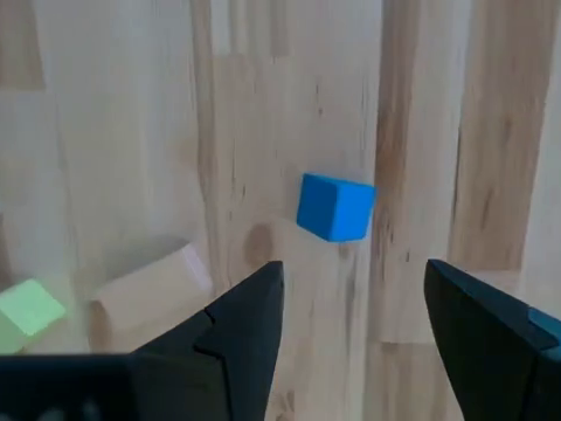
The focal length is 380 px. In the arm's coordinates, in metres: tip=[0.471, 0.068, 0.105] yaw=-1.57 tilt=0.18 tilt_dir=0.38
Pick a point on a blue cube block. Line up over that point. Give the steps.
Blue cube block: at (334, 208)
Spot straight below the gripper: (354, 213)
Gap right in the picture ≈ -0.010 m
Gap up in the picture ≈ 0.004 m
Picture right, in the arm's axes = (cos(yaw), sin(yaw)) = (cos(-1.57), sin(-1.57)) = (0.001, -1.000)
Picture up, in the arm's axes = (-sin(yaw), cos(yaw)) = (1.000, 0.001)
Move = gap right · picture right + gap up · picture up = -0.010 · (0.001, -1.000) + 0.004 · (1.000, 0.001) = (0.004, 0.010) m
New position = tip + move = (0.471, 0.068) + (0.004, 0.010) = (0.475, 0.078) m
Distance to move = √(0.004² + 0.010²) = 0.011 m
Lined up to begin with (within 0.02 m)? 0.011 < 0.02, so yes
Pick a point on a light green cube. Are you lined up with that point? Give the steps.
Light green cube: at (5, 325)
Spot straight below the gripper: (354, 213)
Gap right in the picture ≈ -0.218 m
Gap up in the picture ≈ -0.078 m
Picture right, in the arm's axes = (cos(yaw), sin(yaw)) = (cos(-1.57), sin(-1.57)) = (0.001, -1.000)
Picture up, in the arm's axes = (-sin(yaw), cos(yaw)) = (1.000, 0.001)
Move = gap right · picture right + gap up · picture up = -0.218 · (0.001, -1.000) + (-0.078) · (1.000, 0.001) = (-0.078, 0.218) m
New position = tip + move = (0.471, 0.068) + (-0.078, 0.218) = (0.393, 0.286) m
Distance to move = √((-0.078)² + 0.218²) = 0.232 m
Lined up (within 0.02 m)? 0.232 ≥ 0.02, so no
